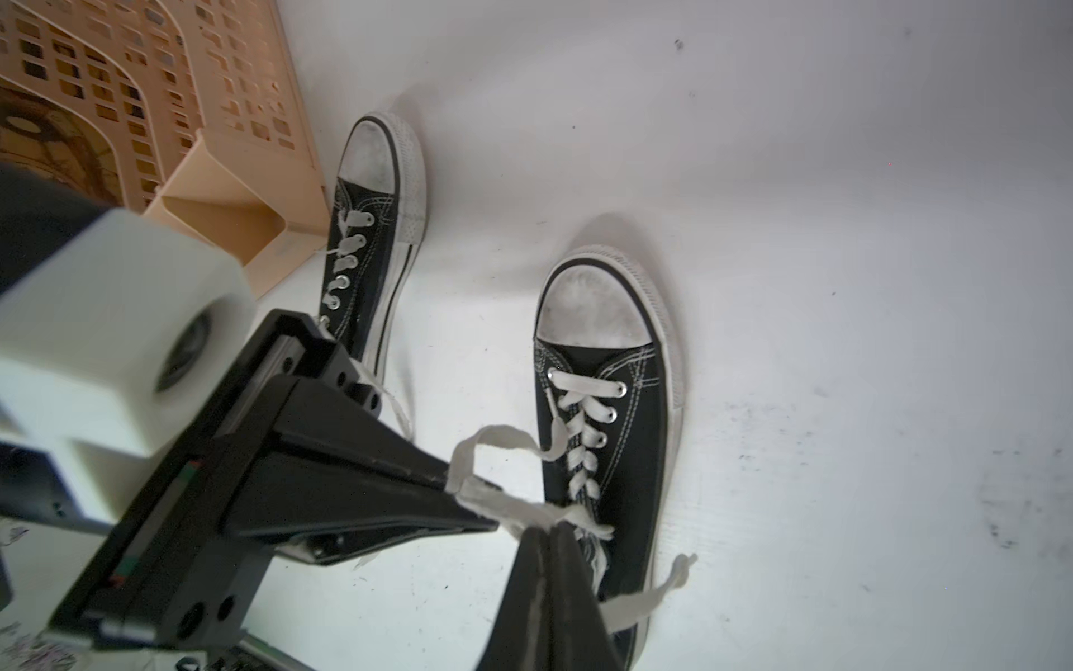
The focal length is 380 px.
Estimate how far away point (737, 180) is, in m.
0.210
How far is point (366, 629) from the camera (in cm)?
37.1
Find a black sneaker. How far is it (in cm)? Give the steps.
Location: (605, 345)
Endpoints: (539, 427), (681, 417)
Size in pixels = √((681 − 539)² + (427 − 417)²) = 142 px
True size ≈ 8.3 cm
Depth = focal length × true size / size in pixels = 380 × 8.3 / 142 = 22.2 cm
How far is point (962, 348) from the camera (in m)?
0.175
